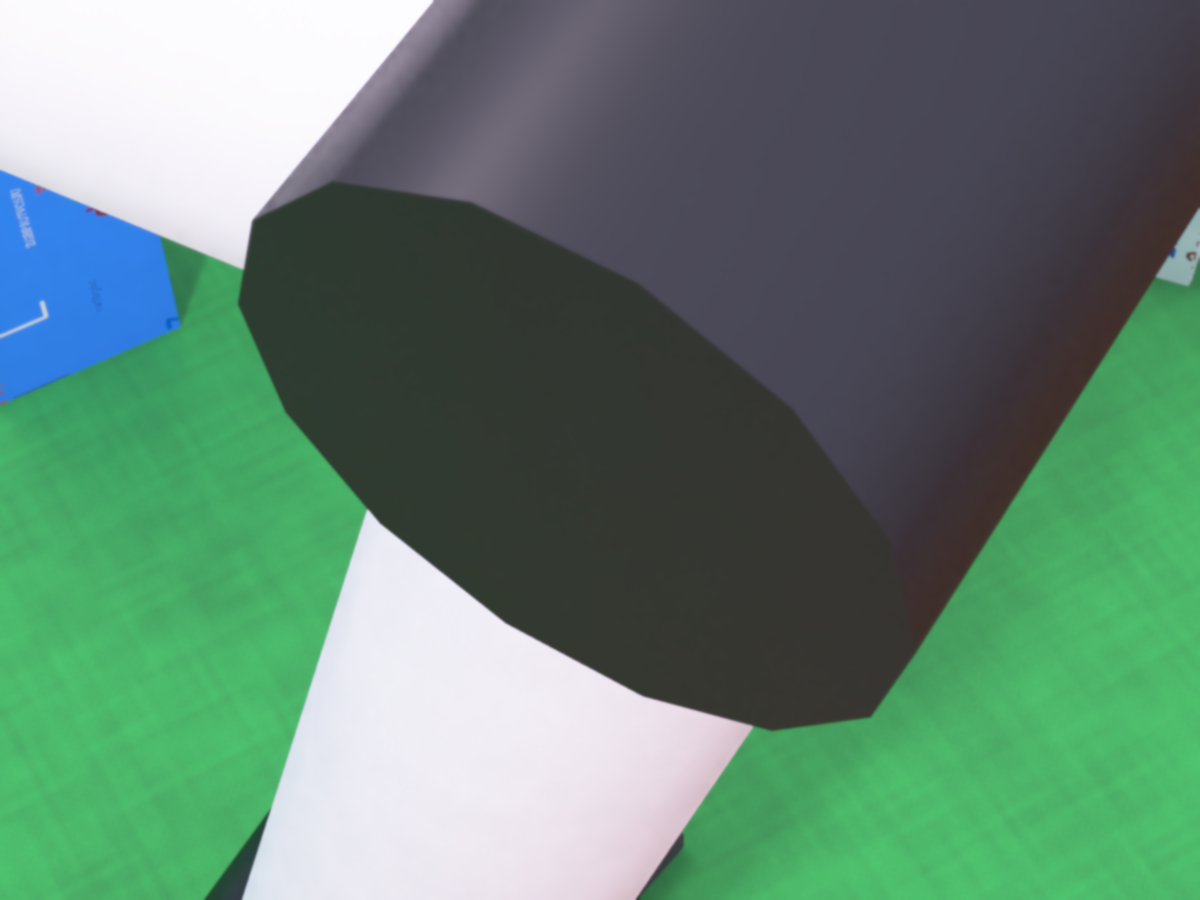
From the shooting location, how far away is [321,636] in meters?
1.04

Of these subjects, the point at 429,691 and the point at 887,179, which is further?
the point at 429,691

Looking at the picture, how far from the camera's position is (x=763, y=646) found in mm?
439

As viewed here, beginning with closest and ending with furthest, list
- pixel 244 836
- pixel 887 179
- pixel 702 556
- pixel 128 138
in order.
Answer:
pixel 887 179
pixel 702 556
pixel 128 138
pixel 244 836

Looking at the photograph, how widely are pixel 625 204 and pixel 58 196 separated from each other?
656mm

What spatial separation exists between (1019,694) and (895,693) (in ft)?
0.13

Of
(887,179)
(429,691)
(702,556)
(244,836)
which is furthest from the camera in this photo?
(244,836)

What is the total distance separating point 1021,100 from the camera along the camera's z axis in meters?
0.41

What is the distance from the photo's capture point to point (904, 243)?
400mm

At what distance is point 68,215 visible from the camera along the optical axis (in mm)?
1032

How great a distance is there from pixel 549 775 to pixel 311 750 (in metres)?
0.09

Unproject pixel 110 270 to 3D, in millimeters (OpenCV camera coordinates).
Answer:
(-159, -58, 1064)

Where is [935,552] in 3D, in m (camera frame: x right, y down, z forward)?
(0.042, 0.013, 0.412)

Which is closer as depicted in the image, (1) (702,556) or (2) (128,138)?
(1) (702,556)

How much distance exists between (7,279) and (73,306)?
3.3 centimetres

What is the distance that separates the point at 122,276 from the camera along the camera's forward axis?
107.0cm

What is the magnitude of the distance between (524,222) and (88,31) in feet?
0.42

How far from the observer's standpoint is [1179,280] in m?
1.10

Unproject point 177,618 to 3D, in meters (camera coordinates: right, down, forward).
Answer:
(-0.135, 0.054, 1.045)

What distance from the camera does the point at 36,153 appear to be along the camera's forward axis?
20.49 inches

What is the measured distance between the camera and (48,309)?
3.491 ft

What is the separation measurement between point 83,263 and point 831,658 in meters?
0.66
